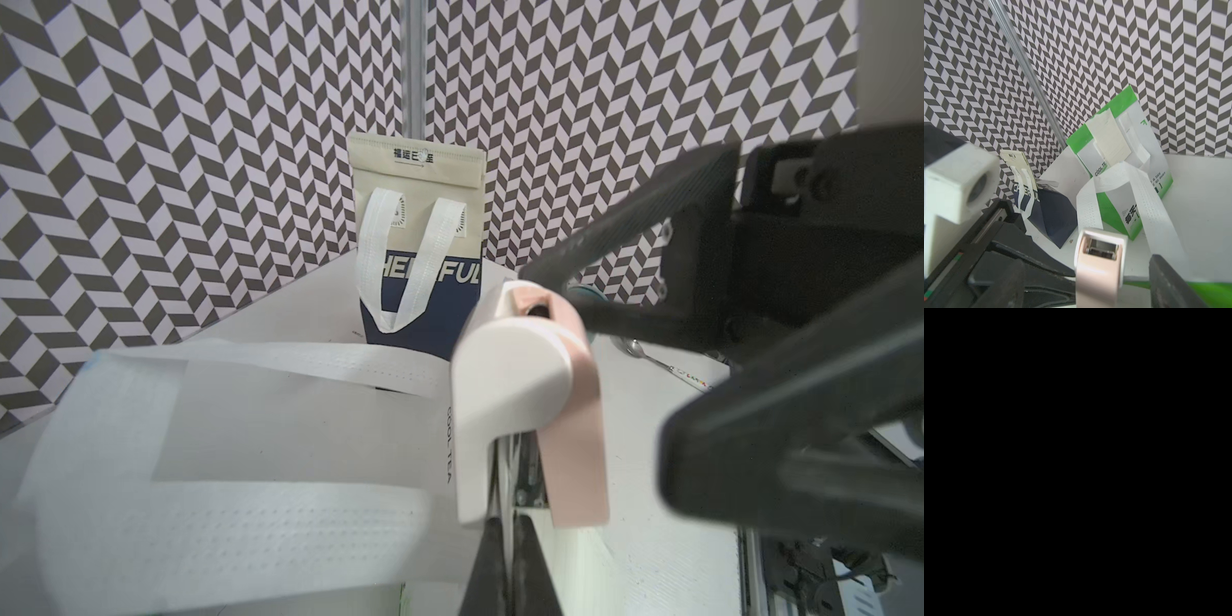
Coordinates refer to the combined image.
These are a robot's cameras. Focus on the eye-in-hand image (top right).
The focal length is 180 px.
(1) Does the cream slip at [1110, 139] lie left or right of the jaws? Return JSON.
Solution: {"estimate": "right"}
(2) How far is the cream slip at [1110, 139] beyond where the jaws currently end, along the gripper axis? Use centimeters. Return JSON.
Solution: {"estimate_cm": 30.1}
